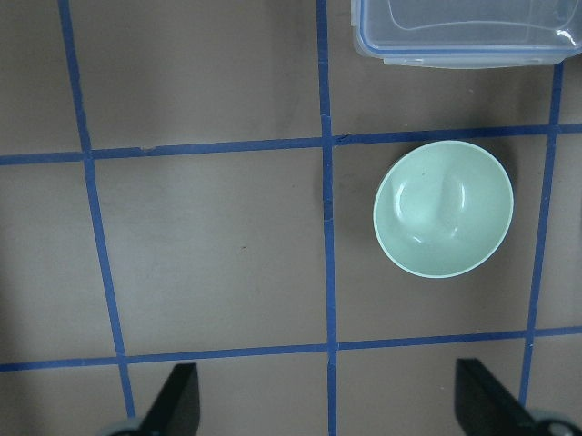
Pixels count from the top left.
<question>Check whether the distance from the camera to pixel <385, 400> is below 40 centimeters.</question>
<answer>no</answer>
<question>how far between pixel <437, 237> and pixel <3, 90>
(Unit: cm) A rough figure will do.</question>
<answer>Just about 47 centimeters.</answer>
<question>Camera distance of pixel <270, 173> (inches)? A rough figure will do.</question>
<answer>Roughly 17 inches from the viewpoint.</answer>
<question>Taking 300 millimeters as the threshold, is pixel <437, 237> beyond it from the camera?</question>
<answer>yes</answer>
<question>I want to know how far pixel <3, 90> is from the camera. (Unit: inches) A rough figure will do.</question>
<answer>16 inches from the camera.</answer>
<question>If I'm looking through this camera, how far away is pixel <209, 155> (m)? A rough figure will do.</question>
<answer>Pixel <209, 155> sits about 0.44 meters away.</answer>
